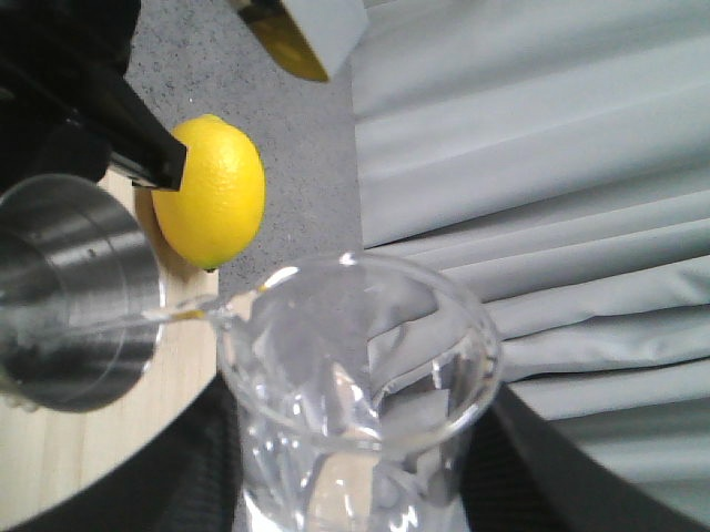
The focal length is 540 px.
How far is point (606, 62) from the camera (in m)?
0.694
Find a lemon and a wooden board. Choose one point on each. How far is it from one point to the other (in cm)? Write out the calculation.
Lemon: at (211, 218), depth ≈ 29.2 cm
Wooden board: at (56, 453), depth ≈ 23.7 cm
Offset in the image plane ≈ 11.7 cm
Depth offset = 29.2 − 23.7 = 5.5 cm
Distance = √(offset in the image plane² + depth offset²) = √(11.7² + 5.5²) = 12.9 cm
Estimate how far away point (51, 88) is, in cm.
14.7
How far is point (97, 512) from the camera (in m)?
0.065
